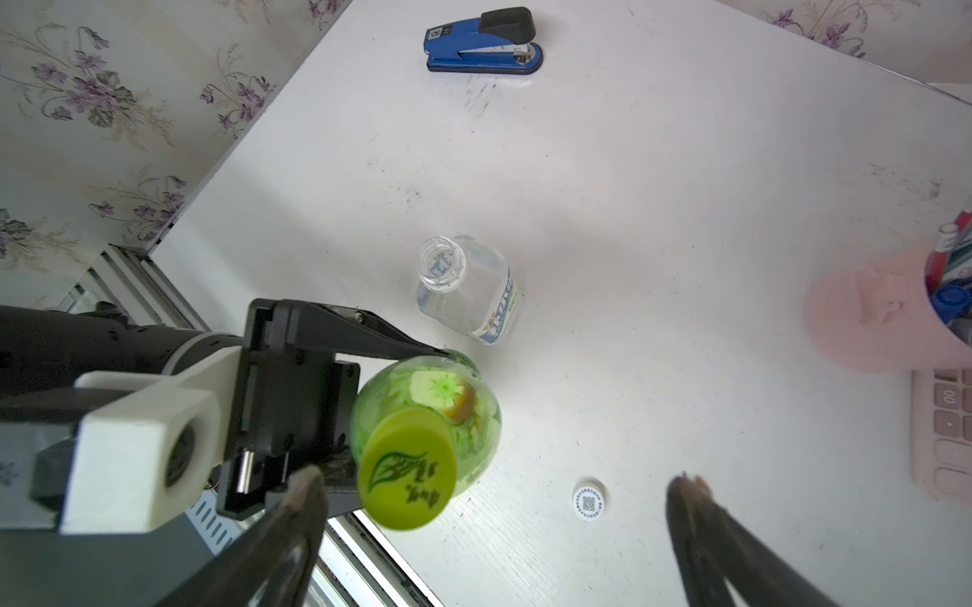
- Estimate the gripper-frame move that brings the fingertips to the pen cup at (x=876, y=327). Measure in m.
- 0.319 m right, 0.056 m down, 0.184 m forward
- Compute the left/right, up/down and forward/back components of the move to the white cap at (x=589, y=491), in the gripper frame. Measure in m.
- 0.096 m right, 0.219 m down, 0.161 m forward
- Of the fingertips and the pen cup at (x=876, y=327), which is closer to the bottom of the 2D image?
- the fingertips
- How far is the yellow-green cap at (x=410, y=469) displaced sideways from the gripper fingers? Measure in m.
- 0.024 m left
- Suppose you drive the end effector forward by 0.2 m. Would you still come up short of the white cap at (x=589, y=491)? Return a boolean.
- false
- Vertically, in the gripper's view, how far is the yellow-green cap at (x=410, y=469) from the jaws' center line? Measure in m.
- 0.001 m up
